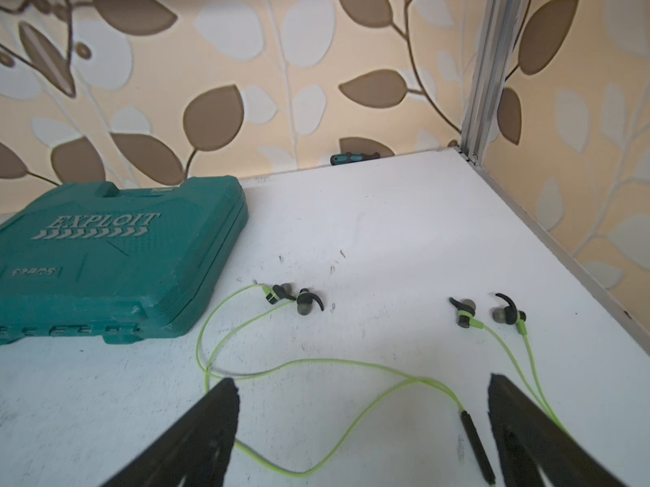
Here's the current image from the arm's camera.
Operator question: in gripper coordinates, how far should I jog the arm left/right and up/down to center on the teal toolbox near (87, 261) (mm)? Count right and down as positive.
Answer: [-258, 45]
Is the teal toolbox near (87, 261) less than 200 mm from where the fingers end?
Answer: No
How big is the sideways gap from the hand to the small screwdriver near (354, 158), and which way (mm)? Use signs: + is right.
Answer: -9
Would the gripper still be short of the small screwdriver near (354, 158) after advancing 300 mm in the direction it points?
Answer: Yes
